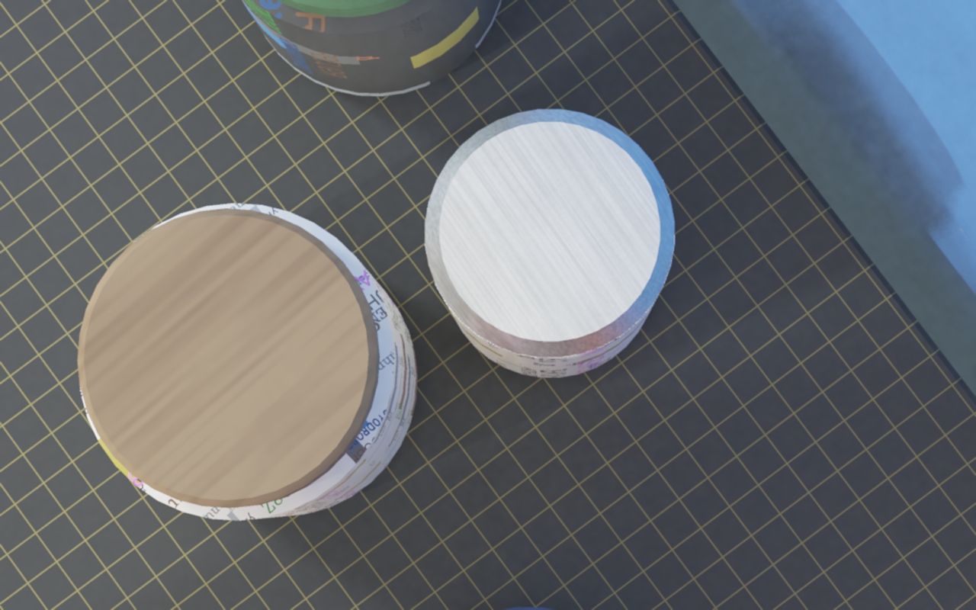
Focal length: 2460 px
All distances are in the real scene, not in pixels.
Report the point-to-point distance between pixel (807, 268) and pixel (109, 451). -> 24.2 centimetres.
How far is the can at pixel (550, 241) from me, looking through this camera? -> 64.5 centimetres.
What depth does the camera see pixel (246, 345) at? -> 63.2 centimetres.
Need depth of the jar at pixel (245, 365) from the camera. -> 63.1 centimetres.
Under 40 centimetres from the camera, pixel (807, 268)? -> No.
